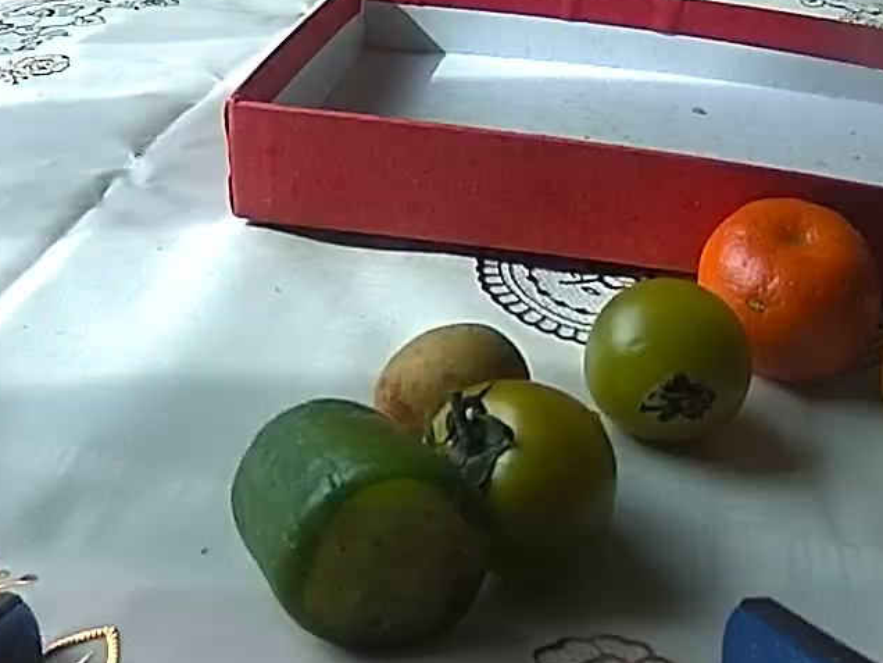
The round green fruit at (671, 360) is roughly 3.3 cm across.
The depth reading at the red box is 37.6 cm.
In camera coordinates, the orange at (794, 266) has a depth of 21.7 cm.
